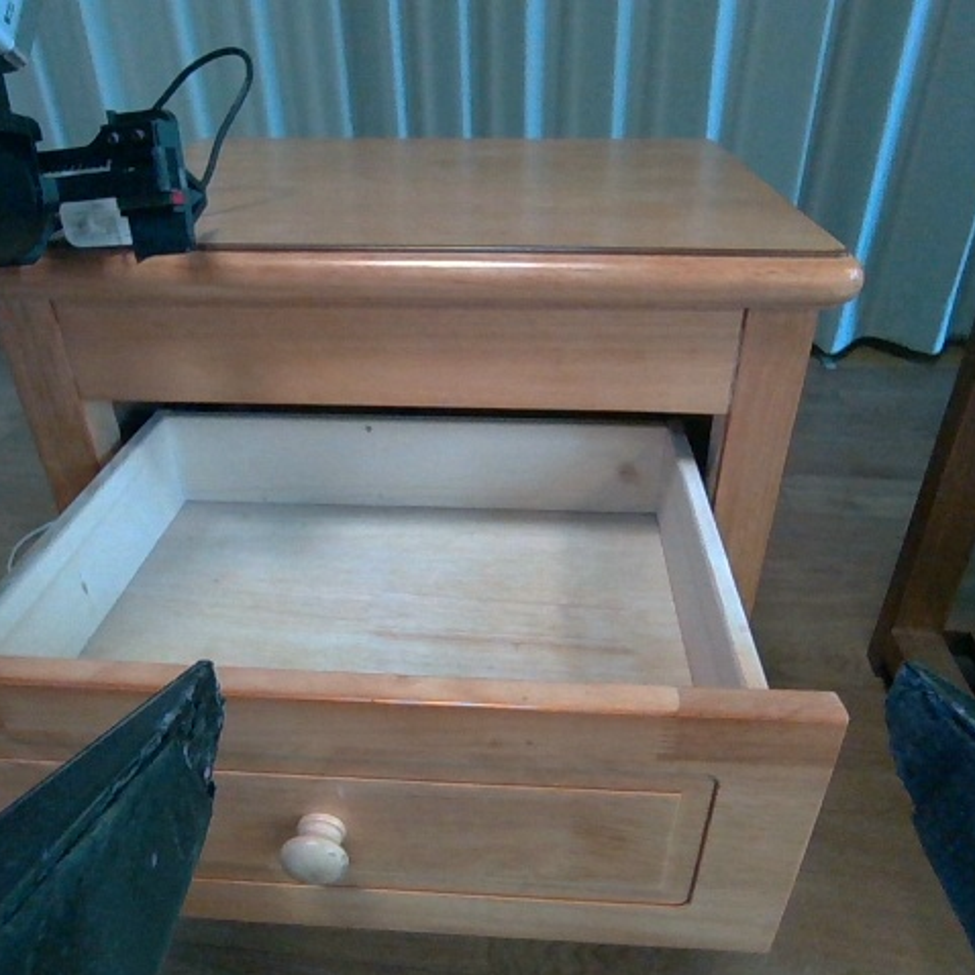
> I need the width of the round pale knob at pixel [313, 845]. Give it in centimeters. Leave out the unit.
2
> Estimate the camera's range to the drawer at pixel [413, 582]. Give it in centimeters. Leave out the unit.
49
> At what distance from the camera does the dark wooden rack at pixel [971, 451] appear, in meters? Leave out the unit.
0.69
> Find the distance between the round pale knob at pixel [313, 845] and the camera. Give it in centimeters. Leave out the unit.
30
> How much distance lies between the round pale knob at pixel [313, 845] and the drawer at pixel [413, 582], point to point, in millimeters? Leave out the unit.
212
